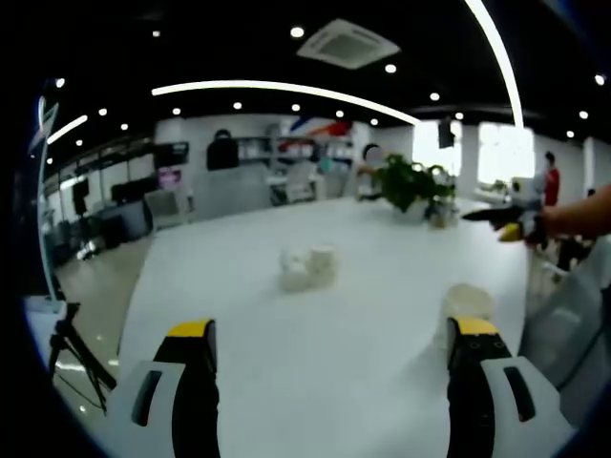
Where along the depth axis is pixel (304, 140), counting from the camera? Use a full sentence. The distance between the camera and pixel (304, 140) comes out to 212.7 inches.
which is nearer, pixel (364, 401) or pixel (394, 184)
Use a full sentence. Of pixel (364, 401) and pixel (394, 184), the one in front from the camera's view is pixel (364, 401).
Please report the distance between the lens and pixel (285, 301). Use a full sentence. Measured from the camera, pixel (285, 301) is 14.8 inches away.
